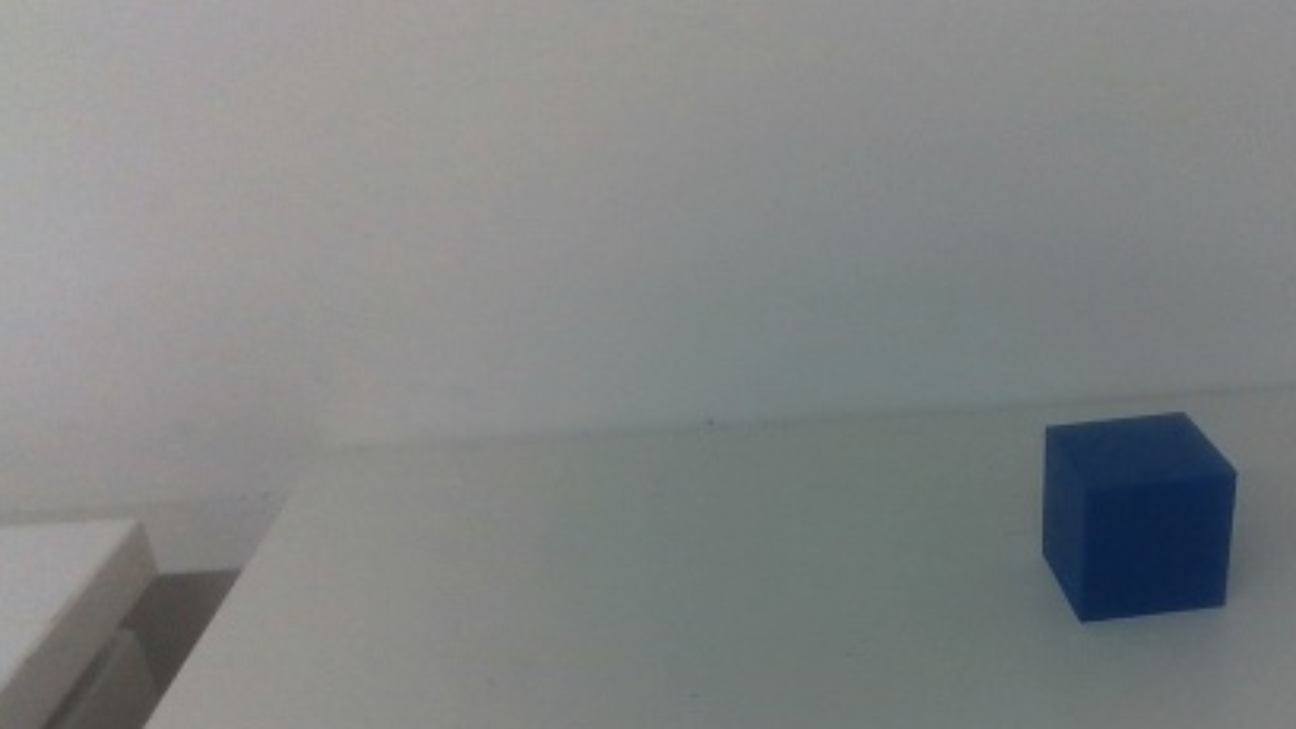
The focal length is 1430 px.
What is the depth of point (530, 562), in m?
0.53
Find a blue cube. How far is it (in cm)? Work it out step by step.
Location: (1139, 477)
Edges: (1130, 421), (1149, 613)
Apparent size = √((1149 − 1130)² + (613 − 421)²) = 193 px
Physical size ≈ 6.5 cm
Depth = focal length × physical size ÷ apparent size = 1430 × 6.5 ÷ 193 = 48.2 cm
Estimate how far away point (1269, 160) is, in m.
0.59
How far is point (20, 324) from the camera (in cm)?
58.7
